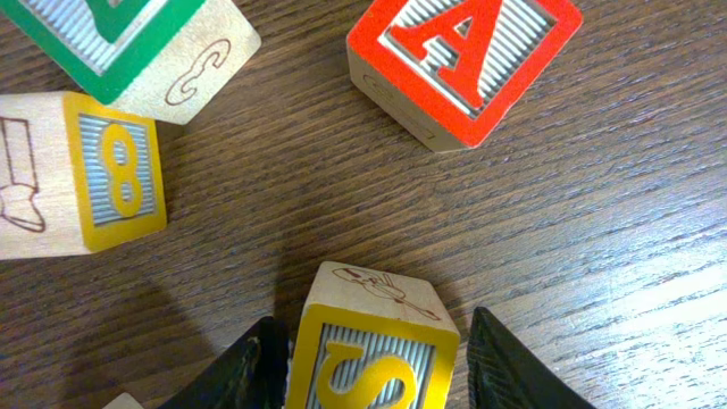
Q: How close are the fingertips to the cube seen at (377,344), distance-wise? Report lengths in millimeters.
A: 27 millimeters.
